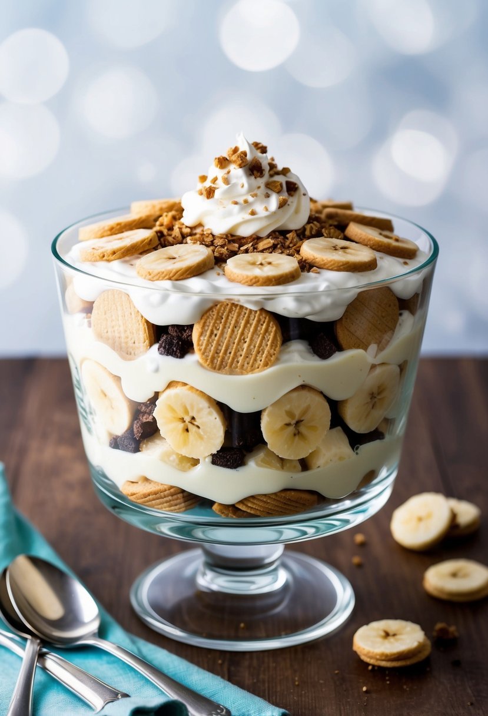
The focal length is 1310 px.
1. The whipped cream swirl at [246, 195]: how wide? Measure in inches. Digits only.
2.5
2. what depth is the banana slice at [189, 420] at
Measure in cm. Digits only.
60.2
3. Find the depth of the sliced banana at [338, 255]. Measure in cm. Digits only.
62.6
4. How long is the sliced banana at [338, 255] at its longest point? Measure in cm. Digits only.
3.7
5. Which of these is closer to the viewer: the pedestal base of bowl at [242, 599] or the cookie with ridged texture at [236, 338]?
cookie with ridged texture
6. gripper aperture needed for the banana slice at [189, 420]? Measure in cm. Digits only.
3.7
